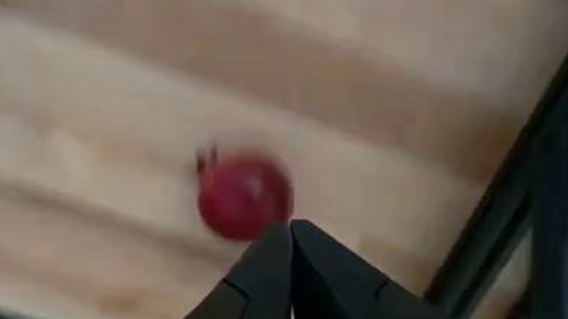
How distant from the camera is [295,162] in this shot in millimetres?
264

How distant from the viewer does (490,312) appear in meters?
0.296

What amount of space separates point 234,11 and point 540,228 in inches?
7.34

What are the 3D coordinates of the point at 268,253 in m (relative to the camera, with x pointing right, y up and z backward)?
(-0.003, -0.017, -0.086)

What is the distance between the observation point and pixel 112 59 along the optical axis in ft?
0.771

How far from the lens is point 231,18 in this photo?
0.235 m

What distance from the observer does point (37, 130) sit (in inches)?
9.75

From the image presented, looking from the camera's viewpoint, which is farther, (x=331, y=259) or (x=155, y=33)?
(x=155, y=33)

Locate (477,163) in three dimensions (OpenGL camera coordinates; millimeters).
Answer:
(104, -2, -267)

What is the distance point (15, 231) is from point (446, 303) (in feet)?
0.852

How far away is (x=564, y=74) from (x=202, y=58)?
18.0 centimetres

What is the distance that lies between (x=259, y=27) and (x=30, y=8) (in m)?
0.113

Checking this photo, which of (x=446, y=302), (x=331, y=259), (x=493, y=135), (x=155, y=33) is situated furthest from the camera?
(x=446, y=302)

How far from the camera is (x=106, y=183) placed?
0.262m

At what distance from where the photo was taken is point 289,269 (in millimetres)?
80

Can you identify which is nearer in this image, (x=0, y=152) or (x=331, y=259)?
(x=331, y=259)

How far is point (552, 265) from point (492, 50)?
0.360 ft

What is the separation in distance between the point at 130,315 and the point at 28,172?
0.362ft

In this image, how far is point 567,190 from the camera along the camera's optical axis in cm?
24.1

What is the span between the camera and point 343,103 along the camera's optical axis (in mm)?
255

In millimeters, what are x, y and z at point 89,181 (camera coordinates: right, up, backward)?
(-110, -12, -261)

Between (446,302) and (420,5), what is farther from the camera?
(446,302)

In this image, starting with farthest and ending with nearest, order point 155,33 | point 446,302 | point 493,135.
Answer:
1. point 446,302
2. point 493,135
3. point 155,33
